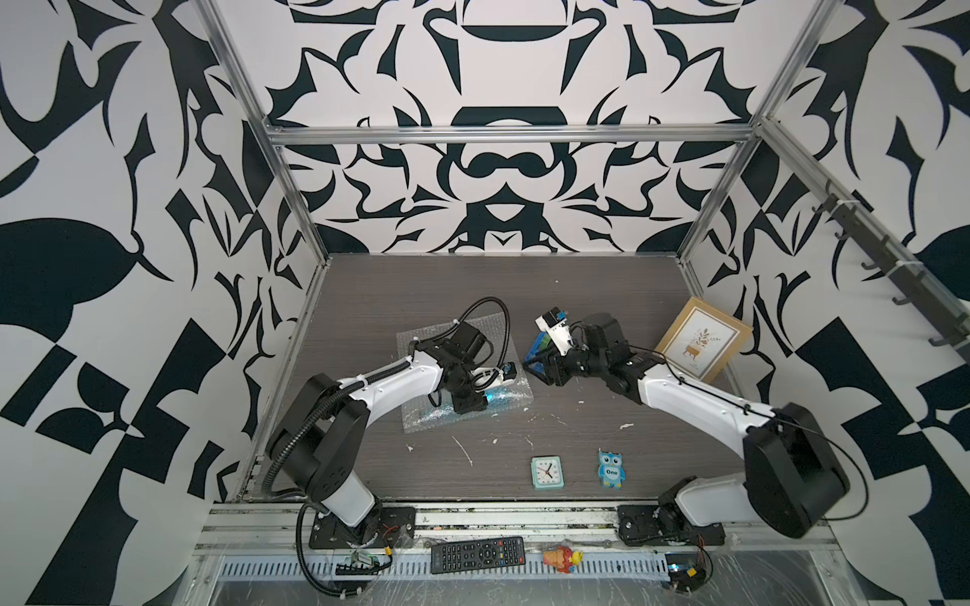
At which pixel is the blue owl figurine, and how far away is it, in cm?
(611, 470), 81.1 cm
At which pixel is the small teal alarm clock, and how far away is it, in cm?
(546, 469), 80.7 cm
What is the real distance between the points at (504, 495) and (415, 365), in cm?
39.5
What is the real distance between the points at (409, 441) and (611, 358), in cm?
48.7
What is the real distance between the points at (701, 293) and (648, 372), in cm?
73.2
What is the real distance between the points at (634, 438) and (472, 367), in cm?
41.0
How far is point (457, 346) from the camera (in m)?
0.719
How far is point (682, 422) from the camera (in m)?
0.565
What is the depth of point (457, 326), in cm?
74.2
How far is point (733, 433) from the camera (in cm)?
47.5
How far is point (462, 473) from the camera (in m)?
0.821
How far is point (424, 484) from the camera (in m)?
0.815
